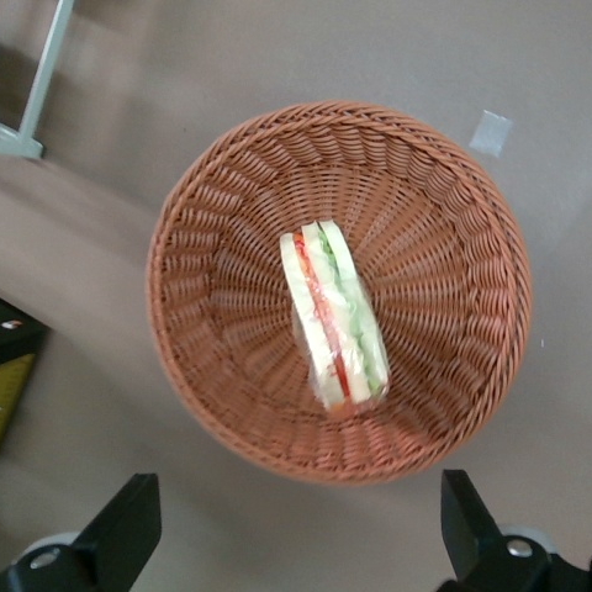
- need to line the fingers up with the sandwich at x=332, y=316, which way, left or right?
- Right.
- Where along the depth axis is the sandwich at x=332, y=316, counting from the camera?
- Approximately 32.4 cm.
